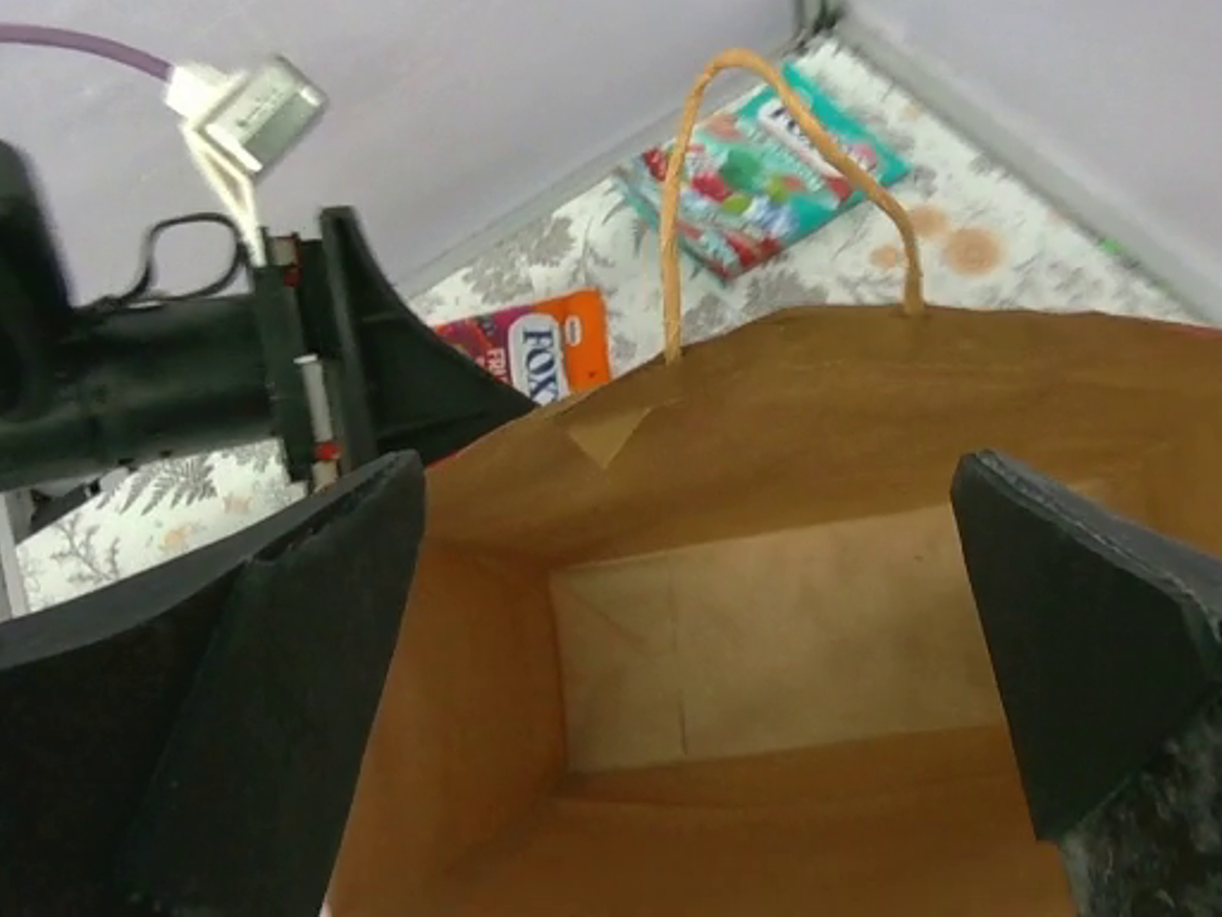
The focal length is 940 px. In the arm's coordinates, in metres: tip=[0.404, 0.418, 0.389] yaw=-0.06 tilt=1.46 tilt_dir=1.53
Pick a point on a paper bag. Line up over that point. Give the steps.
Paper bag: pixel (693, 677)
Going straight down, the gripper lands at: (824, 796)
Gap right in the picture ~ -0.068 m
Gap up in the picture ~ 0.067 m
Picture right, in the arm's axes = (cos(yaw), sin(yaw)) = (cos(-0.06), sin(-0.06)) = (0.998, -0.060)
Picture up, in the arm's axes = (-sin(yaw), cos(yaw)) = (0.060, 0.998)
Move = gap right * picture right + gap up * picture up = -0.068 * (0.998, -0.060) + 0.067 * (0.060, 0.998) = (-0.064, 0.071) m
Goal = tip + move = (0.404, 0.418) + (-0.064, 0.071) = (0.340, 0.489) m
Distance to move = sqrt((-0.064)**2 + 0.071**2) = 0.096 m
Already lined up (within 0.02 m)? 0.096 >= 0.02, so no
